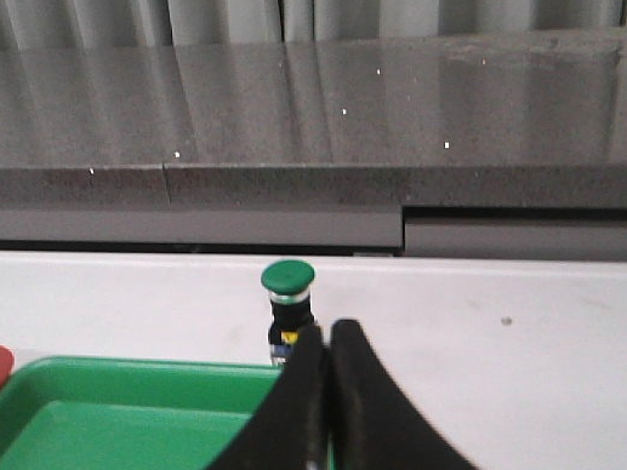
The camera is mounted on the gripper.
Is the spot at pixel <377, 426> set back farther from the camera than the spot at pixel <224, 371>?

nope

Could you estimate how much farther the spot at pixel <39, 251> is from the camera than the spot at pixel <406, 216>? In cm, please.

8.8cm

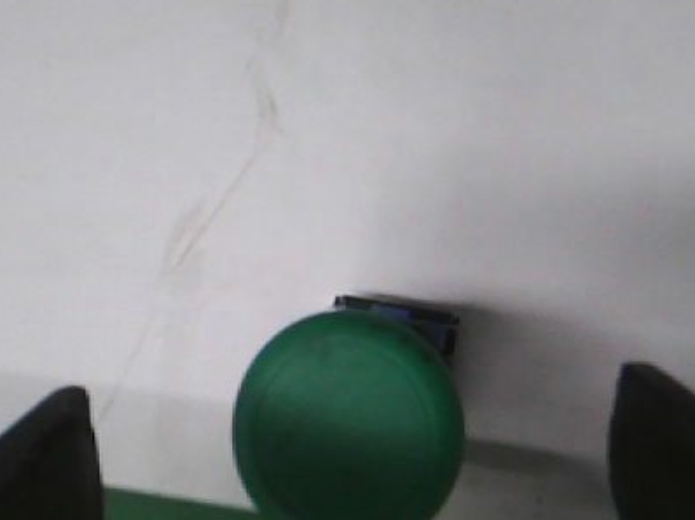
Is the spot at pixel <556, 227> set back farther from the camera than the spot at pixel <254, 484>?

yep

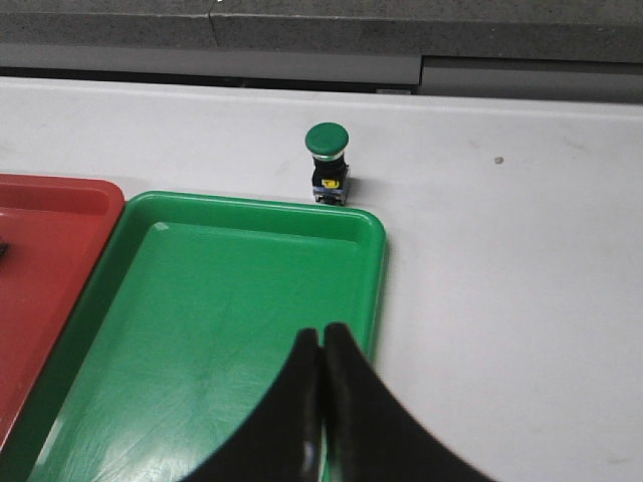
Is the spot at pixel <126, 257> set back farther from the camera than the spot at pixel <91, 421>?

yep

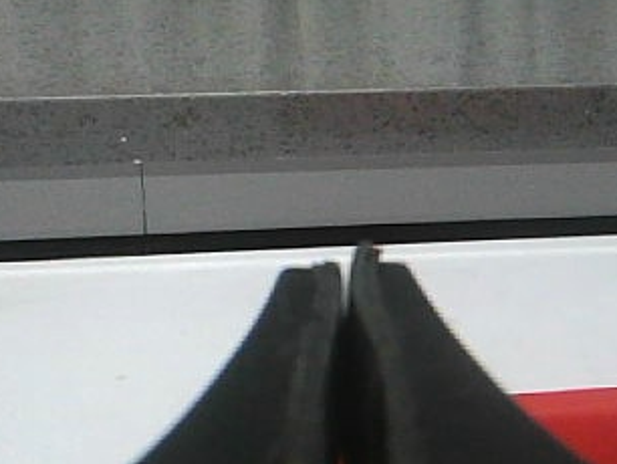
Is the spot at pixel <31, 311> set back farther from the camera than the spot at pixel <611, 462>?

yep

